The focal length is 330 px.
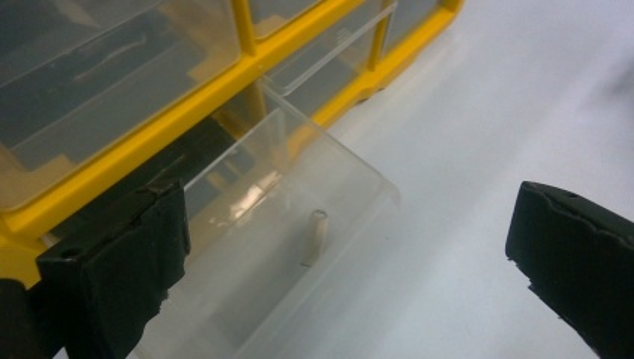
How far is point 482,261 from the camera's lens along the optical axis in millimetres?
236

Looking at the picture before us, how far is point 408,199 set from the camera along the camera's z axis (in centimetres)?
25.6

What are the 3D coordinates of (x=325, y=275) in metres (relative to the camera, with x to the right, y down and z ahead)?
(0.006, 0.068, 0.228)

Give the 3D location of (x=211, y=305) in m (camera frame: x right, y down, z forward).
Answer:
(-0.071, 0.085, 0.218)

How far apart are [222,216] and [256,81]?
0.108m

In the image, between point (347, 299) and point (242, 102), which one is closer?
point (242, 102)

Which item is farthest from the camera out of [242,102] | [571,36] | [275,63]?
[571,36]

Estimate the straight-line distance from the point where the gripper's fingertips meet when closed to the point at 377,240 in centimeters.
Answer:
13.8

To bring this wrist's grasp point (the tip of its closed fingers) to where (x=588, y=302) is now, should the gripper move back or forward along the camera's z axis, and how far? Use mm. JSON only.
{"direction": "back", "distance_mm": 47}

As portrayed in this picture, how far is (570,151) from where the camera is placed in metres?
0.280

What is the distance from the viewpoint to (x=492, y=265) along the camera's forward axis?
235mm

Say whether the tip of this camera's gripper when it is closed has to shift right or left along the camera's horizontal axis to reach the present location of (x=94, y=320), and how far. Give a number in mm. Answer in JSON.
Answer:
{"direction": "left", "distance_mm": 48}

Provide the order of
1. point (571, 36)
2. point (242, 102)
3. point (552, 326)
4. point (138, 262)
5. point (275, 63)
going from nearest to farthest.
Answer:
point (138, 262)
point (275, 63)
point (242, 102)
point (552, 326)
point (571, 36)

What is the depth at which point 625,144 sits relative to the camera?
28.5 cm

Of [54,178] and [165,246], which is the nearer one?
[165,246]

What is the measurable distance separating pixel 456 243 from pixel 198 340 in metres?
0.193

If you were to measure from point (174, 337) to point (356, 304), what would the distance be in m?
0.121

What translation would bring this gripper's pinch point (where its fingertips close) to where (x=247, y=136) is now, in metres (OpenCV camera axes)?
(-0.044, -0.029, 0.046)

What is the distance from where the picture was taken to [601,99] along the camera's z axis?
0.307 m

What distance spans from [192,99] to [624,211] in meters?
0.326

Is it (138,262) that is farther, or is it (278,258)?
(278,258)

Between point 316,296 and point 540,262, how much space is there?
0.548 feet

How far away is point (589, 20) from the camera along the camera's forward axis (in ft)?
1.170

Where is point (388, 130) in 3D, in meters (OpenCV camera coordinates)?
(0.062, -0.043, 0.286)

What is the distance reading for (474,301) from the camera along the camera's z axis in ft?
0.734

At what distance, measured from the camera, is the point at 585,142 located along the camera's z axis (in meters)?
0.285

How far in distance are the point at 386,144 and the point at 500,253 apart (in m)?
0.121
